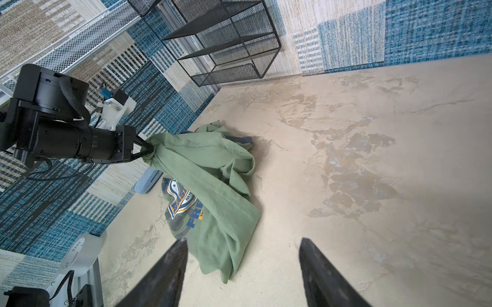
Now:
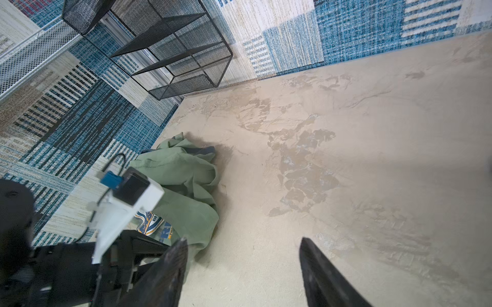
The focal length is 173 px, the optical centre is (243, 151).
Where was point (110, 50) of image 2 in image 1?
[161, 34]
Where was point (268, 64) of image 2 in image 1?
[318, 59]
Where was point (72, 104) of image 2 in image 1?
[123, 81]
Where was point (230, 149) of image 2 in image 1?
[268, 143]
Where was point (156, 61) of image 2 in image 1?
[201, 48]
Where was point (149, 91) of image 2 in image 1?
[191, 77]
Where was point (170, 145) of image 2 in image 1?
[208, 130]
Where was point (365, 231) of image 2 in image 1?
[430, 253]
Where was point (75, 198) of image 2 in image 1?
[115, 167]
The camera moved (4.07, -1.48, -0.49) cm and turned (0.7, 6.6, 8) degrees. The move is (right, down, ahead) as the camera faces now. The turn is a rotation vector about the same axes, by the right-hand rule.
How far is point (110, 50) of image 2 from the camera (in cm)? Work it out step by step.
In image 1: (161, 34)
Lens distortion: small, but non-square pixels can throw off triangulation
Depth by eye ≈ 62.5 cm
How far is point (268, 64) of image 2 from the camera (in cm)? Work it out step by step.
In image 1: (318, 59)
Lens distortion: small, but non-square pixels can throw off triangulation
Depth by eye ≈ 49.8 cm
